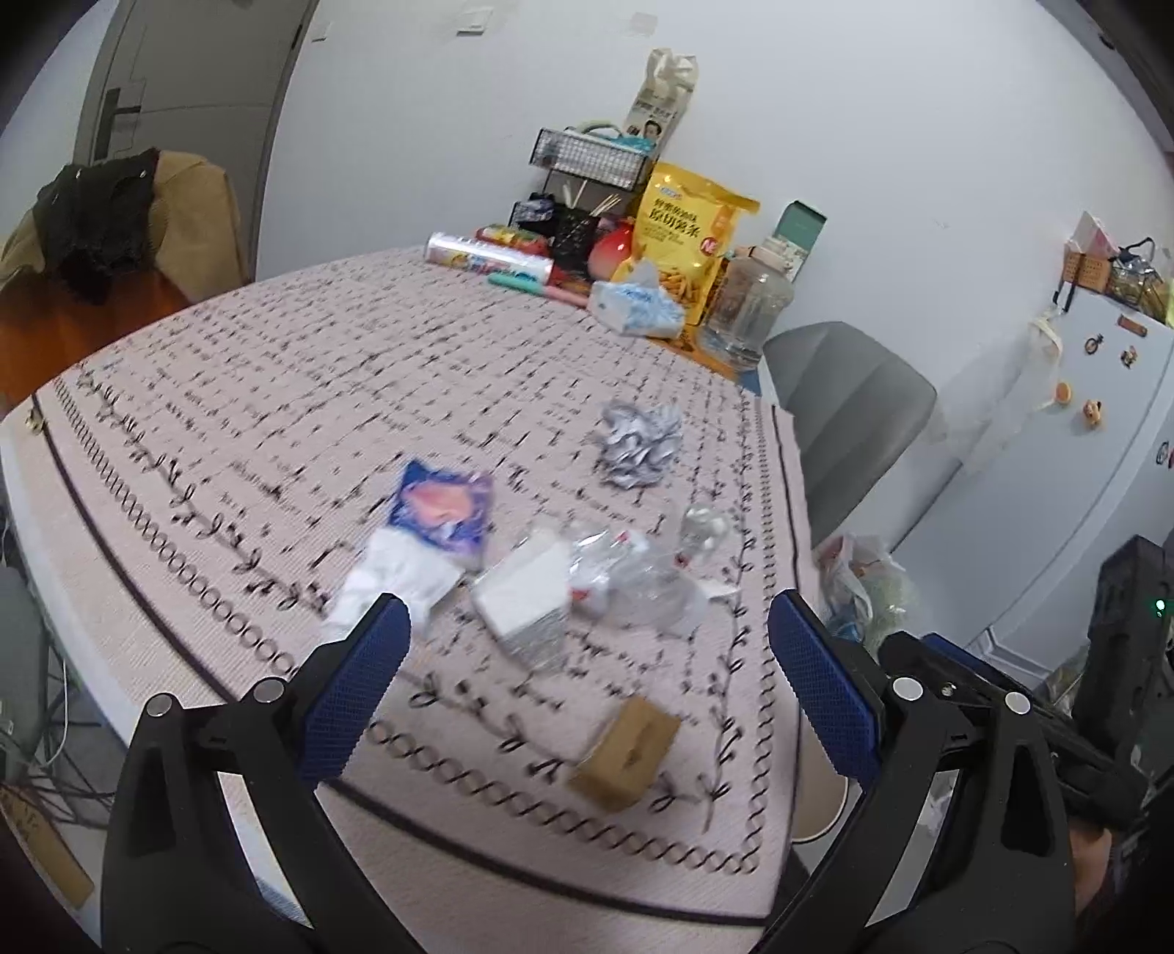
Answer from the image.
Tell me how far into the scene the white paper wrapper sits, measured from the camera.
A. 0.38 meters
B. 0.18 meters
B
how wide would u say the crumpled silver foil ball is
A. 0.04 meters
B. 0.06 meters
B
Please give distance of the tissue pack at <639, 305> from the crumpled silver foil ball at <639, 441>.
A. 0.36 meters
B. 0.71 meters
A
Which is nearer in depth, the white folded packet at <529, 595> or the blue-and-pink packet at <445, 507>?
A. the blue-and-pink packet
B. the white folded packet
B
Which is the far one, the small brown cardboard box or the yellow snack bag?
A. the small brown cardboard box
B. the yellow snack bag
B
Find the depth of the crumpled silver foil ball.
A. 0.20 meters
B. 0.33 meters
B
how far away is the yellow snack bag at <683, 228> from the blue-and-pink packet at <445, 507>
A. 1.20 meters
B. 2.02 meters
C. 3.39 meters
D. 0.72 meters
D
